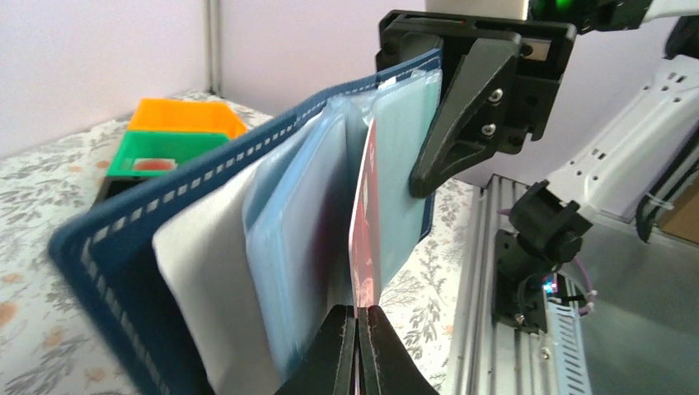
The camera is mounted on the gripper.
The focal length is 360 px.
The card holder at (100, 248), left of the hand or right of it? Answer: Left.
